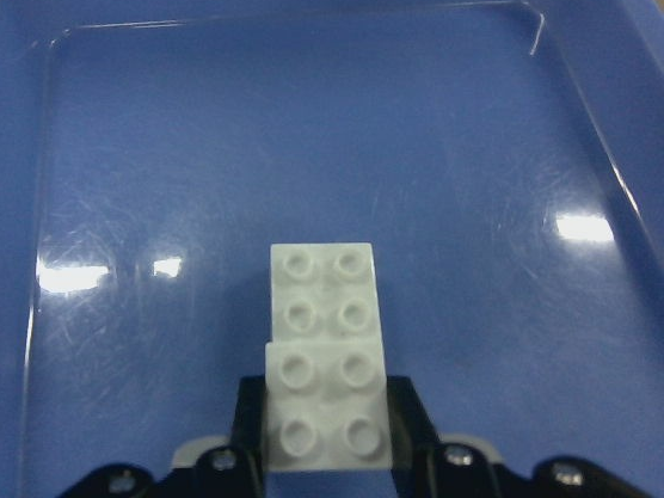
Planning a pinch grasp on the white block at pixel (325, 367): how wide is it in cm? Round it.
3

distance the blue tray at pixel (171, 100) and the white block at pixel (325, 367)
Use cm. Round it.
12

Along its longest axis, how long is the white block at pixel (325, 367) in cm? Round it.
6

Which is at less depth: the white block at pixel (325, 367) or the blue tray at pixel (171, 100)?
white block

